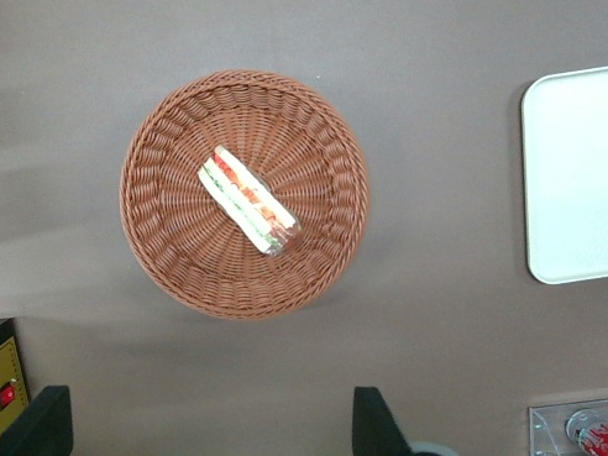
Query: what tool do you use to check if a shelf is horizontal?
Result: A spirit level
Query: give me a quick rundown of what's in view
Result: A round brown wicker basket with a wrapped sandwich in it sits on a plain grey surface. A pale rectangular tray is cut off at the right edge, and a clear container with a red-and-silver item is in the bottom right corner. Two dark gripper fingers show along the bottom, with part of a yellow and black object at the lower left.
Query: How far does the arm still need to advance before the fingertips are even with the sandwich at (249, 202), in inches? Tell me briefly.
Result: 14.6 inches.
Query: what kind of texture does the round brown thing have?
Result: It has a woven wicker texture with a braided-looking rim.
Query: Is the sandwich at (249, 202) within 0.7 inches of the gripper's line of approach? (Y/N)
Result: N
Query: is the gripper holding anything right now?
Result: No, the fingers are open with nothing between them.
